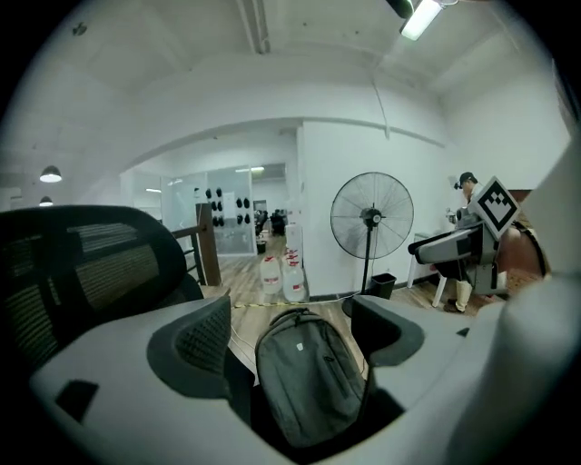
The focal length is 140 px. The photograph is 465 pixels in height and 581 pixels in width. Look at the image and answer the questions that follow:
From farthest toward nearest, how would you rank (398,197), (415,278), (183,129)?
(415,278) → (183,129) → (398,197)

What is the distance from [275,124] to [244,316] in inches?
87.77

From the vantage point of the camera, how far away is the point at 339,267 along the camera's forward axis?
5.075 ft

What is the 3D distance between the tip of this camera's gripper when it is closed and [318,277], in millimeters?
1582

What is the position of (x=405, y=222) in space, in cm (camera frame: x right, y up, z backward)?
(96.1, 7.5, -97.6)

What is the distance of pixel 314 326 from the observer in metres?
0.419

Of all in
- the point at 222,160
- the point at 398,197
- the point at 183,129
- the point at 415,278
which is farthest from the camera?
the point at 222,160

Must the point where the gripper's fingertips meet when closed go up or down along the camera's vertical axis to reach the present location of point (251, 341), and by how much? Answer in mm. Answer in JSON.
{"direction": "down", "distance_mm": 965}

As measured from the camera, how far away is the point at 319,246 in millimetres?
1523

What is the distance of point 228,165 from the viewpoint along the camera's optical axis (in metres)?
3.170

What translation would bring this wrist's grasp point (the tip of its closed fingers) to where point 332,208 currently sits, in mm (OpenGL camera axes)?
(352, 255, -1083)

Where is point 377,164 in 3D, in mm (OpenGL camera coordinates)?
(982, 768, -1356)

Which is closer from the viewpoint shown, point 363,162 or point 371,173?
point 371,173

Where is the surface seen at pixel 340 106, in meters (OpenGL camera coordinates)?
(0.552, 1.422, -1.201)

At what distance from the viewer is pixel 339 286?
1.584 meters

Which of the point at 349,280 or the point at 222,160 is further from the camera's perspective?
the point at 222,160

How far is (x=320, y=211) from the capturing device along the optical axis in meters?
1.459

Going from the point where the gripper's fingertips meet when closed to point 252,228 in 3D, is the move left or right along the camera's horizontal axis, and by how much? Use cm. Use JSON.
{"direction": "left", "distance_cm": 104.3}

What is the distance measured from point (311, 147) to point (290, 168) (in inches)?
79.36

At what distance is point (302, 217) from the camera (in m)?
1.974

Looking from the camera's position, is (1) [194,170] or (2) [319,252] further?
(1) [194,170]

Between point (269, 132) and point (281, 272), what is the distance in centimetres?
332.8

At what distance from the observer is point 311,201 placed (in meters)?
1.443

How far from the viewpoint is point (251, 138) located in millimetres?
3048

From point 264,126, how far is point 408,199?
1657 millimetres

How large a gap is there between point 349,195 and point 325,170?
17.70 inches

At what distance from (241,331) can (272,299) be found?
60.4 cm
